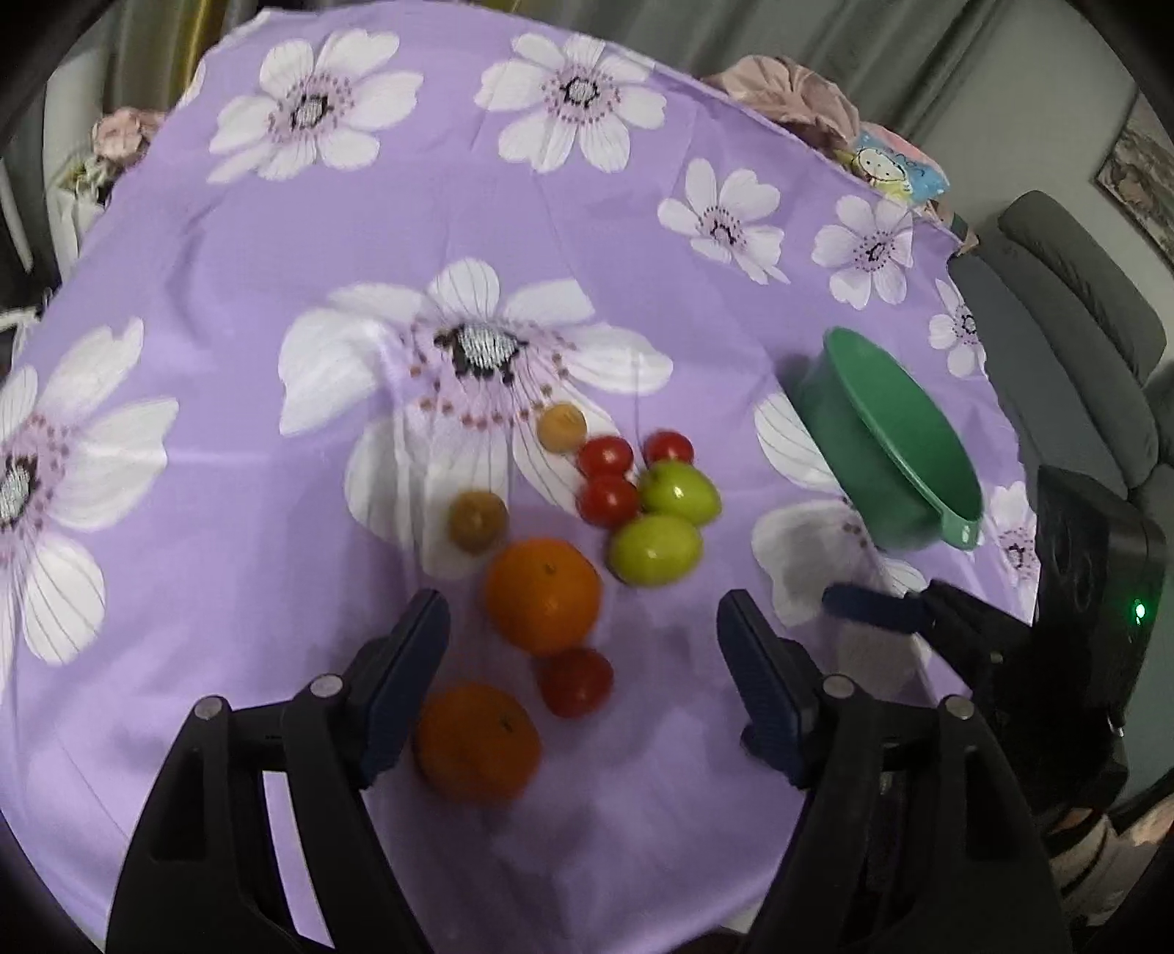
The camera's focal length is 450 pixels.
Operator: Is the green fruit seen at (658, 548) found to the left or right of the green bowl seen at (886, 442) in this wrist-cam image?
Robot: left
Operator: hey, quick one: if someone slid the green bowl seen at (886, 442) over to the orange seen at (544, 591), would it be getting closer to the camera or farther from it?
Robot: closer
Operator: Which way does the purple flowered cloth seen at (397, 230) need to move relative to the camera to reach the green fruit seen at (658, 548), farther or closer?
Robot: closer
Operator: Toward which side of the frame must the green fruit seen at (658, 548) be moved to get to the purple flowered cloth seen at (397, 230)? Say left or right.
Robot: left
